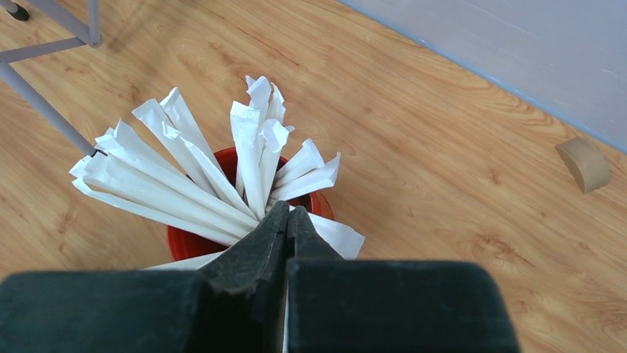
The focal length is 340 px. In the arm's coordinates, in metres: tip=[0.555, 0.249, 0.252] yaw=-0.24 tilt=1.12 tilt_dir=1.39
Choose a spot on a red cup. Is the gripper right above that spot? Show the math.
Red cup: at (188, 246)
Where the gripper would land: (327, 233)
Error right in the image: about -0.090 m
Error up in the image: about -0.014 m
Image right, in the arm's axes = (cos(yaw), sin(yaw)) = (cos(-0.24), sin(-0.24)) = (0.971, -0.238)
Image up, in the arm's axes = (-sin(yaw), cos(yaw)) = (0.238, 0.971)
Move = error right * image right + error up * image up = -0.090 * (0.971, -0.238) + (-0.014) * (0.238, 0.971) = (-0.091, 0.008) m
Target = tip + move = (0.555, 0.249) + (-0.091, 0.008) = (0.464, 0.257) m
Length of the move = sqrt((-0.091)^2 + 0.008^2) = 0.091 m
Lined up (within 0.02 m)? 0.091 >= 0.02, so no
